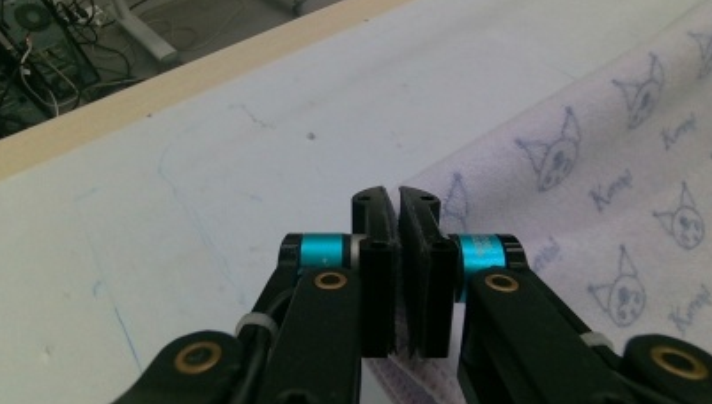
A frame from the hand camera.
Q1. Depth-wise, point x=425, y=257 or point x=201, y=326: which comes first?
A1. Point x=425, y=257.

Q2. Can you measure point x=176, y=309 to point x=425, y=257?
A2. 15.5cm.

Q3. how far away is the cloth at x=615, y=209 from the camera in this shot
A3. 19.3cm.

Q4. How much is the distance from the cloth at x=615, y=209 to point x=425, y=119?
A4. 12.4cm.

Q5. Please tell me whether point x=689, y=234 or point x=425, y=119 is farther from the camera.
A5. Point x=425, y=119.

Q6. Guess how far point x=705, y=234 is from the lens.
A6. 19.5cm.

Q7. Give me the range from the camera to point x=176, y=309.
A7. 19.0cm.

